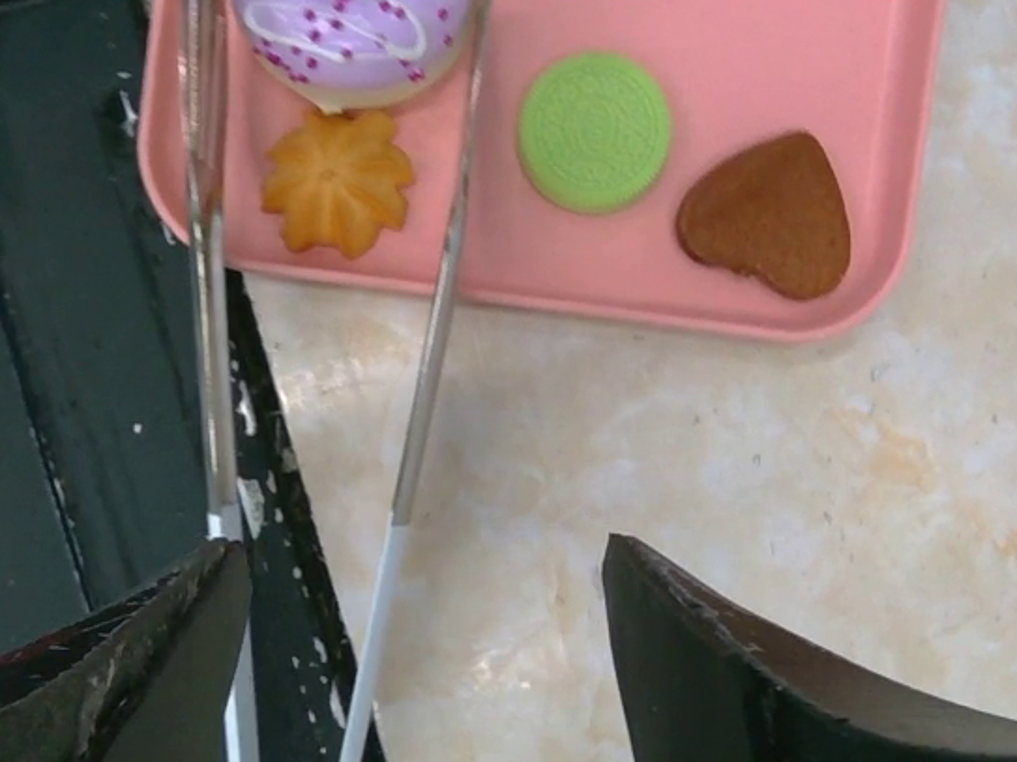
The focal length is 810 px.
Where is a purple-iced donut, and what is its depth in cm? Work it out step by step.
Pixel: (343, 38)
Opposite edges: (251, 42), (457, 42)
Apparent size = 457 - 251 = 206 px
Physical size ≈ 5.3 cm
Distance = focal length * physical size / apparent size = 810 * 5.3 / 206 = 20.8 cm
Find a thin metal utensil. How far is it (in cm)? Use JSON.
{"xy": [360, 716], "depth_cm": 23.8}
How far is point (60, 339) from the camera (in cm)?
23.2
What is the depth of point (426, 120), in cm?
23.5
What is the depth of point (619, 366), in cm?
24.4
